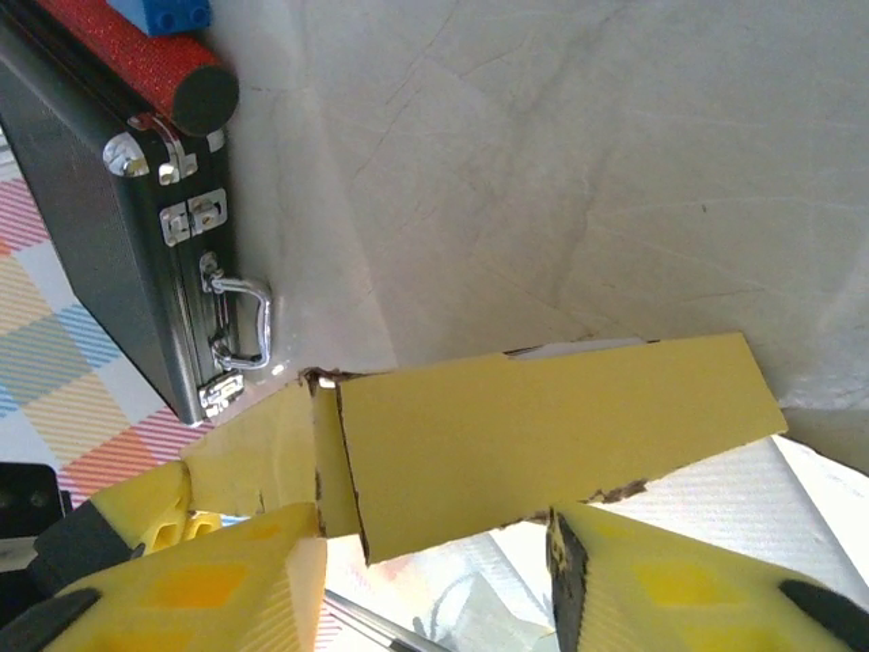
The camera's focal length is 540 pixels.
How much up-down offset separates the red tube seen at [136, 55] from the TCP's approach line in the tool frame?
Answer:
7.8 cm up
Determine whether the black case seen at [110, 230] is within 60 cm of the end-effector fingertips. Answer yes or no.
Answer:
Yes
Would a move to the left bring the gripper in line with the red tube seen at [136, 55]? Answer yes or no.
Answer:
Yes
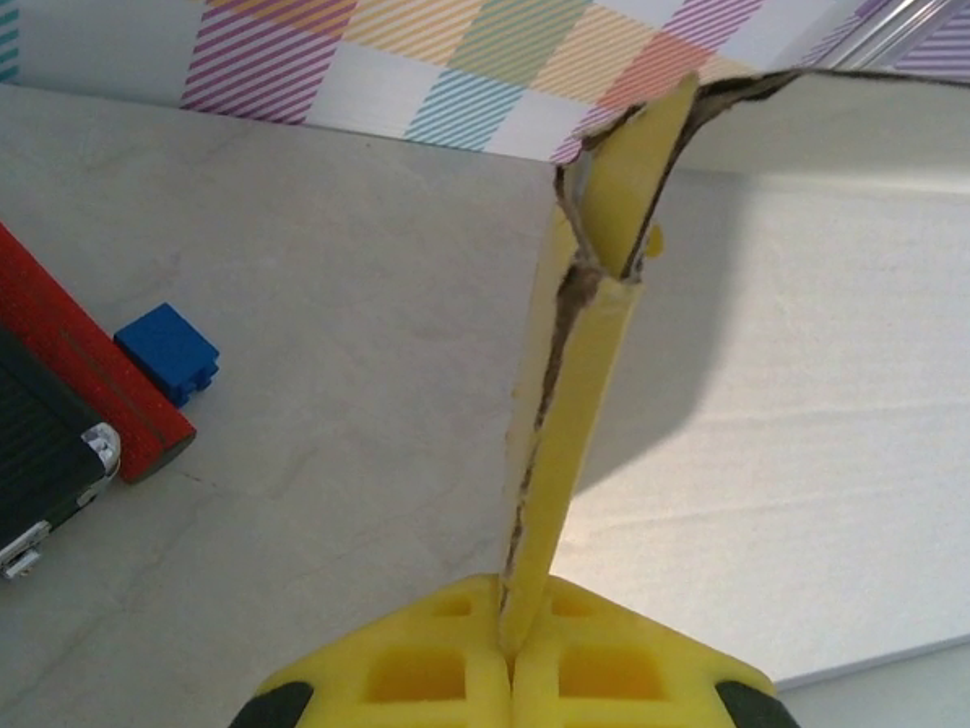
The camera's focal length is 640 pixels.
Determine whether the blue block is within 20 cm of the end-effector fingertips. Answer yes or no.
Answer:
No
